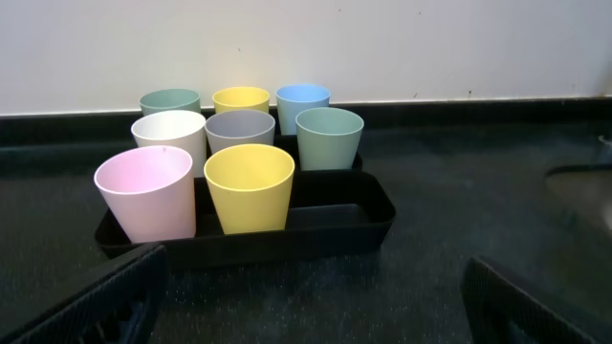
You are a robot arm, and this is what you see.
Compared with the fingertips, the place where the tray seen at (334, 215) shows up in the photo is higher.
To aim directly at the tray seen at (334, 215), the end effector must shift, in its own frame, down.
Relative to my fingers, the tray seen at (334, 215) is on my right.
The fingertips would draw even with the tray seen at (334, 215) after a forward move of 0.218 m.
